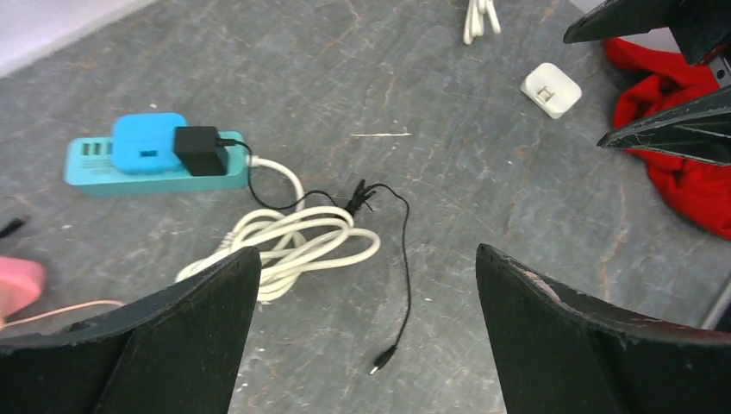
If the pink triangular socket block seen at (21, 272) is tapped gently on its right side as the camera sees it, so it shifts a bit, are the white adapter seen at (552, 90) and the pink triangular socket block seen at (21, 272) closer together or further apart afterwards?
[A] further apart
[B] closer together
A
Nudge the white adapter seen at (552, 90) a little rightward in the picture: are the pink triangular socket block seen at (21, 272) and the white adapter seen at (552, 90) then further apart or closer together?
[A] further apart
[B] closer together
A
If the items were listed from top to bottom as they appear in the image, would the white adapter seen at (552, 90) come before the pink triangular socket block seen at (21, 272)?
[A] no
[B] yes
B
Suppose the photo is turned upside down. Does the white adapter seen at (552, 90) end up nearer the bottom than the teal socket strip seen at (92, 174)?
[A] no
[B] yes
B
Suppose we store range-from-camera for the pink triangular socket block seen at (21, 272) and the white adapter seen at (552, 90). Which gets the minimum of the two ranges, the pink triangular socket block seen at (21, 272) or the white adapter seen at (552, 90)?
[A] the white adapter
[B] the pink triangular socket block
B
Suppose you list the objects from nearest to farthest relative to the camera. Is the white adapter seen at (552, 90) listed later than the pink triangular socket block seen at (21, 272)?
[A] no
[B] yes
B
